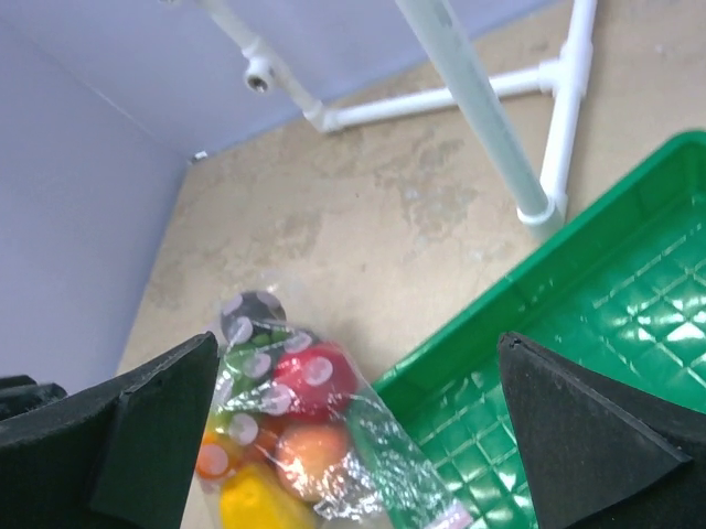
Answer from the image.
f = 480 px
The surface at column 665, row 298 — depth? (Unit: cm) Digits only. Answer: 37.2
What's the range from the camera to the surface at column 319, row 248? (Unit: cm) Digits only. Answer: 63.6
Camera-to-surface at column 354, row 384 range? (Unit: cm) Digits only. Answer: 38.7
For this image, determine the depth of the surface at column 616, row 279. (Unit: cm) Digits only. Answer: 40.0
What is the distance between the camera and the surface at column 89, row 166? (Unit: cm) Digits only. Answer: 85.1
